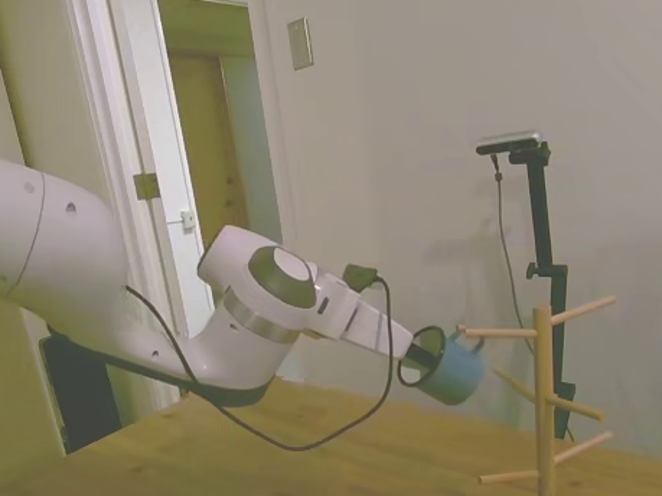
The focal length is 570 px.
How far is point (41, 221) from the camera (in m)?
0.44
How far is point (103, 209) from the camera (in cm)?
48.5
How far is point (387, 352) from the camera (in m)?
0.67
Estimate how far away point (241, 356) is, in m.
0.61
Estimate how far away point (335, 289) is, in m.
0.68
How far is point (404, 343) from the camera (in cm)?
67.4
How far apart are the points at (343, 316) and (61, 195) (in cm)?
32.6
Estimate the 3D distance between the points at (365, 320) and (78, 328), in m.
0.31
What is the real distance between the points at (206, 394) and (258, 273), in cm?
14.7
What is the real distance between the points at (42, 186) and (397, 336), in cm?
40.1
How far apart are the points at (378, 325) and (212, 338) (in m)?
0.19
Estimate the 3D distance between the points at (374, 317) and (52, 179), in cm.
36.3
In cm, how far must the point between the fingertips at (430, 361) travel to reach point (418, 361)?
2.7
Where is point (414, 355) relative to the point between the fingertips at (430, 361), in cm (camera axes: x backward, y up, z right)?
2.5, 1.0, -2.6
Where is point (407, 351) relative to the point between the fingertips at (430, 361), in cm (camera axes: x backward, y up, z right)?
3.2, 1.7, -3.7
